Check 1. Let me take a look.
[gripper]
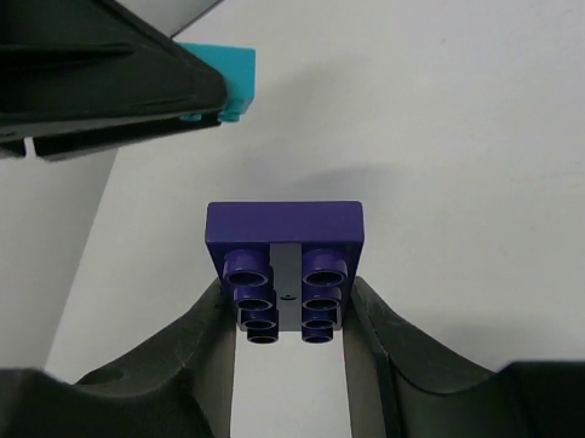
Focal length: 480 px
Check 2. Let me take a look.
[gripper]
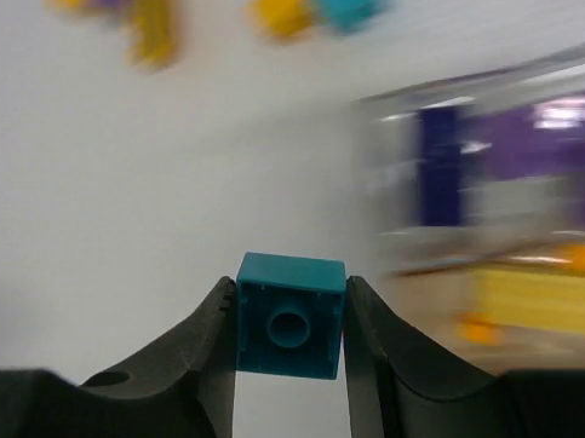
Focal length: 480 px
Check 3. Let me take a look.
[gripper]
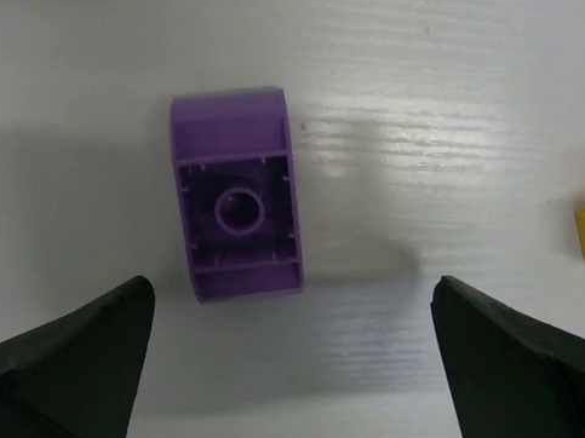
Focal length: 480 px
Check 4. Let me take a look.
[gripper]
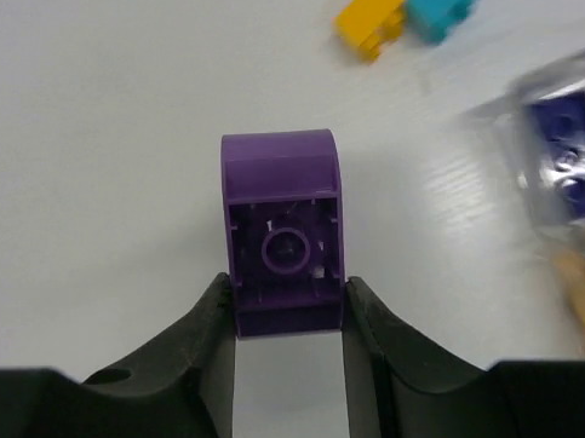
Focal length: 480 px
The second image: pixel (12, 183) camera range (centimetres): 40
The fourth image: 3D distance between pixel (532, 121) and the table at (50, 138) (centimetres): 29
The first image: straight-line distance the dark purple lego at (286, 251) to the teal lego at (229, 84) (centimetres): 10
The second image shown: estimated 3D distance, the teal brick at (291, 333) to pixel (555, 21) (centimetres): 20
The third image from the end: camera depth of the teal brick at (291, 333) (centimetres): 14
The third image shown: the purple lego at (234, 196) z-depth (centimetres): 13
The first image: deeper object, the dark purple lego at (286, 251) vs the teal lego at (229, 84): teal lego
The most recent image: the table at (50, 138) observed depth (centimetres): 32
